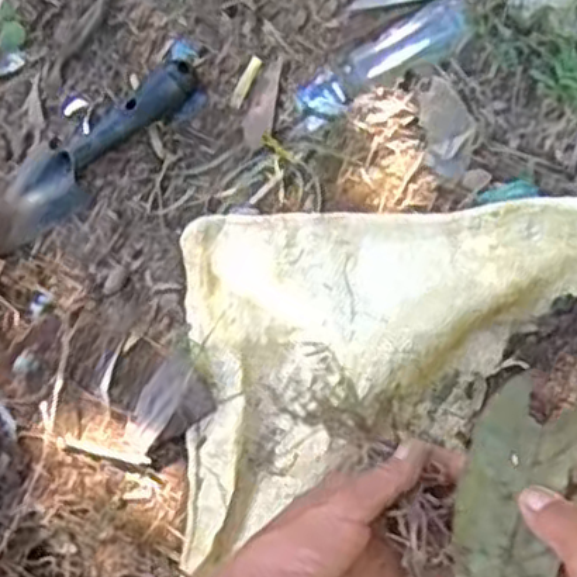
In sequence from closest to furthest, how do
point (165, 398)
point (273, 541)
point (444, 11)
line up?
point (273, 541)
point (165, 398)
point (444, 11)

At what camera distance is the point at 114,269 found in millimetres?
781

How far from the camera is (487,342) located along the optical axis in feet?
2.344

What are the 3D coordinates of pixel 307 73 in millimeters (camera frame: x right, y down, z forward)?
(16, -179, 805)

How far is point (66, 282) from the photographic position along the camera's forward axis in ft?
2.573

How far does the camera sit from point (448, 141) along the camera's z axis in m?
0.768

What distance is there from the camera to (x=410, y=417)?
70.0cm

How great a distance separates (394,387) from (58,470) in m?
0.270

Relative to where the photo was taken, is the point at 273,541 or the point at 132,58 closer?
the point at 273,541

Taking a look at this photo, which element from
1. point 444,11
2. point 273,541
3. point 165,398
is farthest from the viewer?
point 444,11

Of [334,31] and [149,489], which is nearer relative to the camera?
[149,489]

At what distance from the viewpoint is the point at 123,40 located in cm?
83.9

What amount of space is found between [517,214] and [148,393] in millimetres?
316

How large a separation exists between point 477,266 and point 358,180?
13.4 centimetres

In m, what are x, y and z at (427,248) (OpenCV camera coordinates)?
(0.108, -0.031, 0.736)

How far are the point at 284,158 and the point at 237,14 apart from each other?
0.144 m

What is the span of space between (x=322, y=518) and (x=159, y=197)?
0.424m

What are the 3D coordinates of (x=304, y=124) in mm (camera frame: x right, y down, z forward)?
(14, -136, 796)

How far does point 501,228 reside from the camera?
0.722 m

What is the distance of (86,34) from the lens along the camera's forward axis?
2.758ft

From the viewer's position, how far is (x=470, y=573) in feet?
1.345

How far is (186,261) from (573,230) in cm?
30.3

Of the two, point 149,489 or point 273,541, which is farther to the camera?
point 149,489
